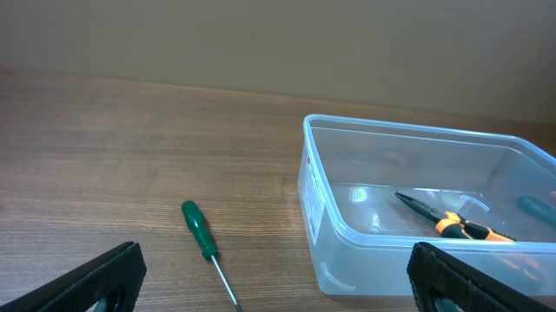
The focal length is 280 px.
What's the spacing between the jaw tips and the green screwdriver in inches? Format: JSON
Answer: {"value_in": 8.3}
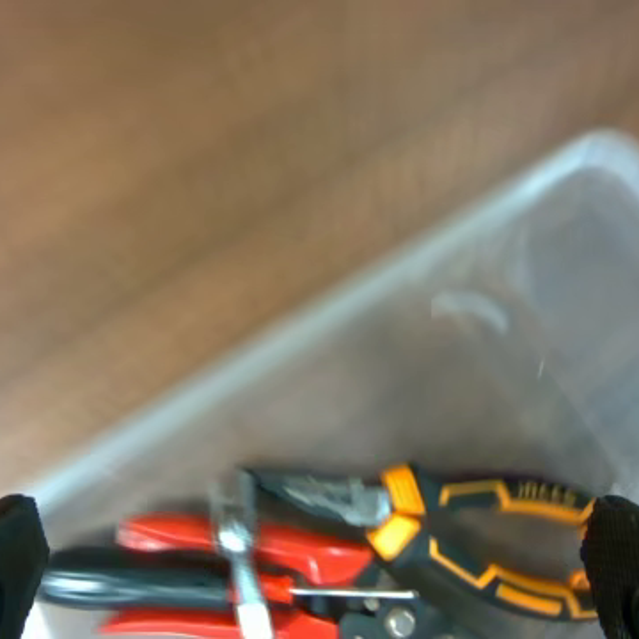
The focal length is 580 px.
What's the spacing between the jaw tips and the container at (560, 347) in inches? Format: JSON
Answer: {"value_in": 8.5}
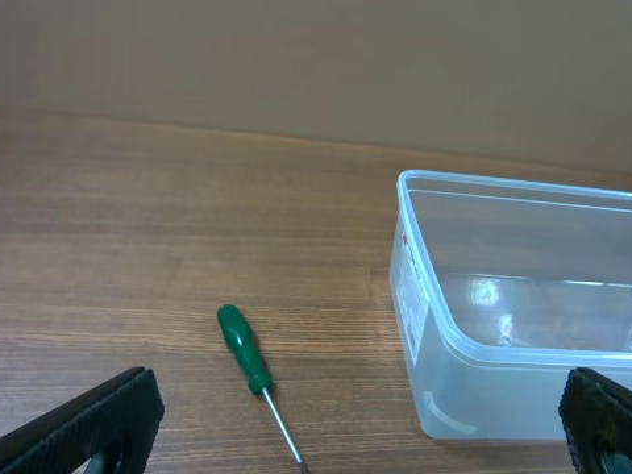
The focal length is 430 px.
What's the spacing between the jaw tips and the green screwdriver in inches? Format: JSON
Answer: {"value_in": 8.3}
